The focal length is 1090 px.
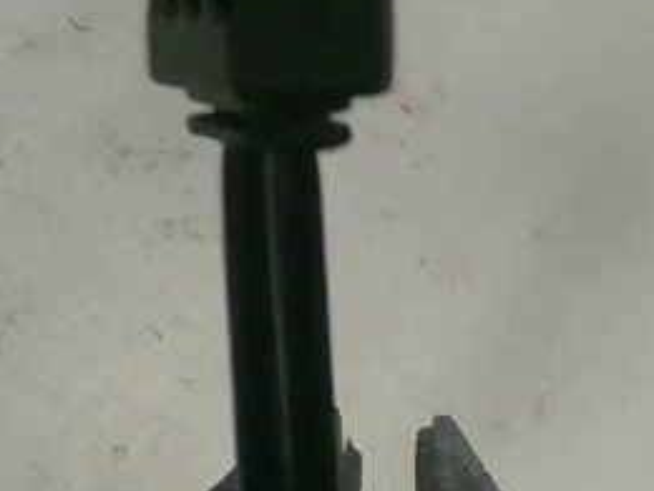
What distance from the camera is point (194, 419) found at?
0.973 feet

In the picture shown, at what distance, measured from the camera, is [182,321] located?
0.31 metres

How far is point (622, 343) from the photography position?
373mm

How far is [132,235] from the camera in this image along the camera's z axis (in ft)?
1.07

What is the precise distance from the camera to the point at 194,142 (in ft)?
1.17

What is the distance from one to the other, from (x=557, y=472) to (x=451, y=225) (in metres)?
0.09

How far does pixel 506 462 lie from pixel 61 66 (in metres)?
0.19

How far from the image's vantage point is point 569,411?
34.7 centimetres

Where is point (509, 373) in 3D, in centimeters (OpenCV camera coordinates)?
(5.9, 4.2, 34.7)

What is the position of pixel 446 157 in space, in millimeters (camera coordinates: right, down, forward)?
(44, -31, 396)

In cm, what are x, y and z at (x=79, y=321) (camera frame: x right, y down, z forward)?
(-6.7, 2.1, 30.2)

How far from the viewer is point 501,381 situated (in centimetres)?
34.4

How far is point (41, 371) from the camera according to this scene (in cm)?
28.9

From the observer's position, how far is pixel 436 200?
1.248ft
